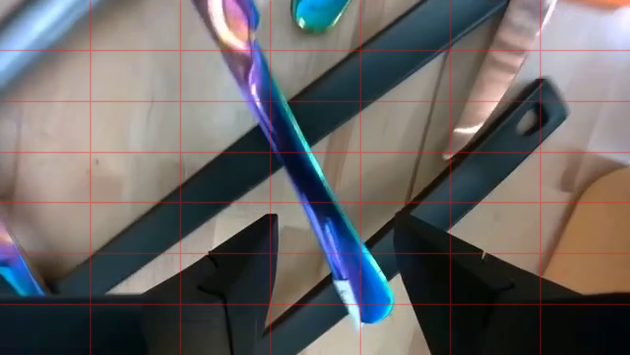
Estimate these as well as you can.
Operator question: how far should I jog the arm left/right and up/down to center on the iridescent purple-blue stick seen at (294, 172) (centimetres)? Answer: Left: 2 cm, up: 1 cm
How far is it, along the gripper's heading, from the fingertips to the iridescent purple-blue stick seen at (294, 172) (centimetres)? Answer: 3 cm
